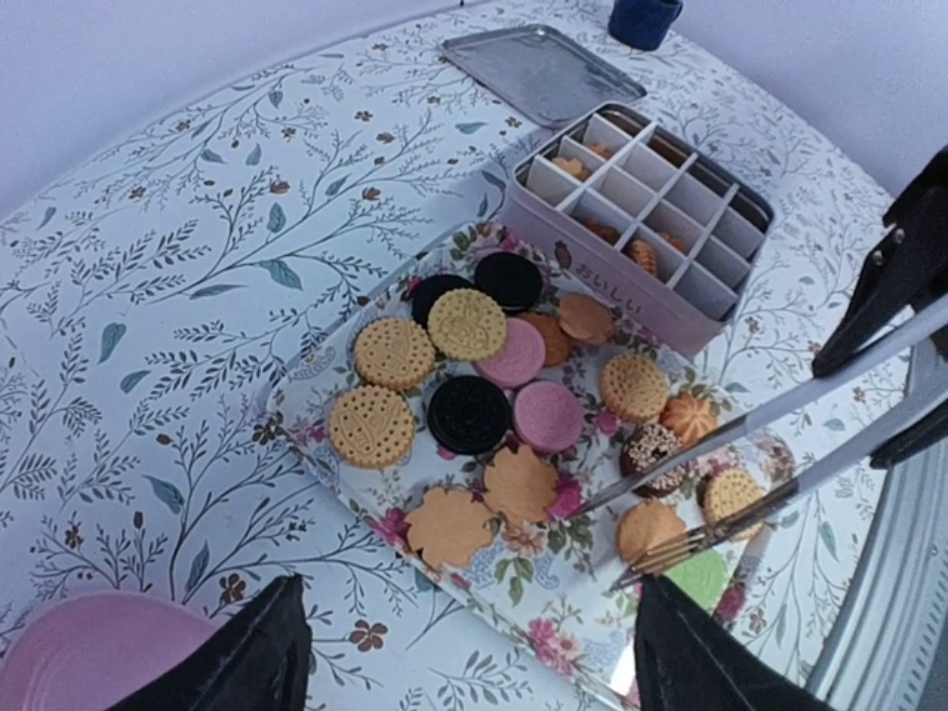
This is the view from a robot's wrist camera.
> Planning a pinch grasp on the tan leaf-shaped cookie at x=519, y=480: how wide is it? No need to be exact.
It measures about 4 cm.
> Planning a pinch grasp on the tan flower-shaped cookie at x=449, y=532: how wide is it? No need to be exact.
It measures about 4 cm.
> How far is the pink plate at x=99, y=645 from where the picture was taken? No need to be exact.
It's 18 cm away.
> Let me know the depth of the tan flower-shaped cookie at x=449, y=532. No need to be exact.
Close to 25 cm.
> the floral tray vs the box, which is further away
It's the box.
